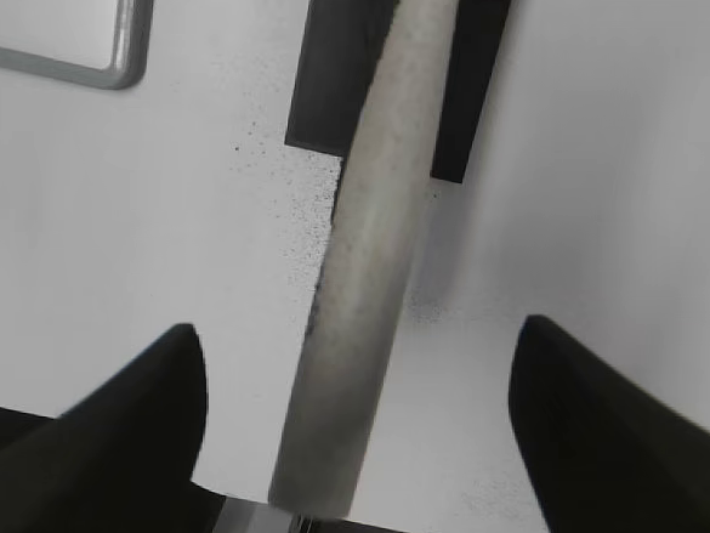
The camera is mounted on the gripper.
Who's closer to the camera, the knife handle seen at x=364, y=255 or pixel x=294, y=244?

knife handle seen at x=364, y=255

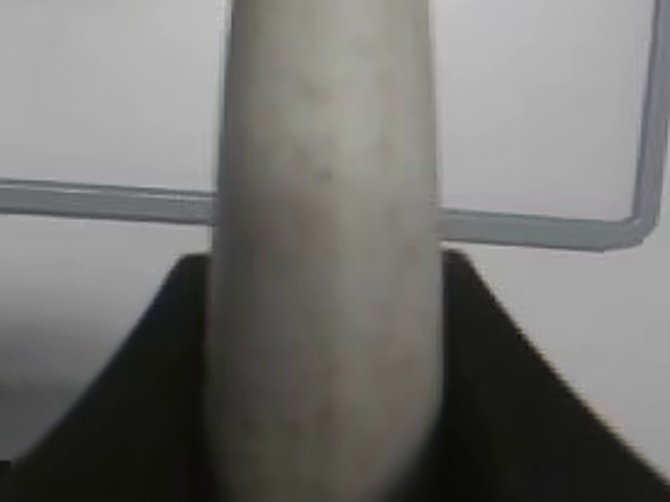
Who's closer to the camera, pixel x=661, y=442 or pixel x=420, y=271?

pixel x=420, y=271

